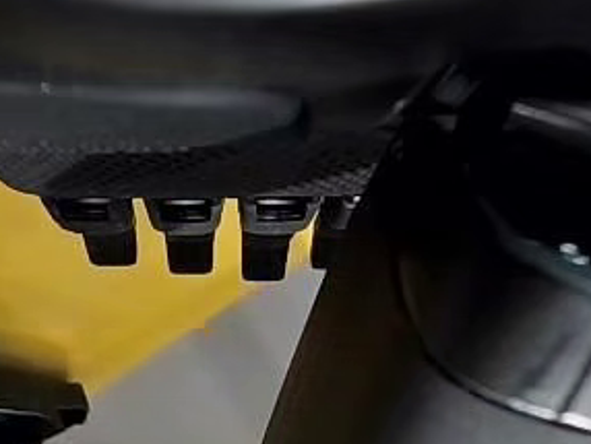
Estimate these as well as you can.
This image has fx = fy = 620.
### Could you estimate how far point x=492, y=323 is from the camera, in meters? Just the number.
0.05

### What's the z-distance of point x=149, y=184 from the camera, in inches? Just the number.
4

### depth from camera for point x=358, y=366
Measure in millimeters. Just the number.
58

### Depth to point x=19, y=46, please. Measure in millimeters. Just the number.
51

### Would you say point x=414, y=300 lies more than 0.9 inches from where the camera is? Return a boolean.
True

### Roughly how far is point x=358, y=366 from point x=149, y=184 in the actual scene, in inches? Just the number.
2

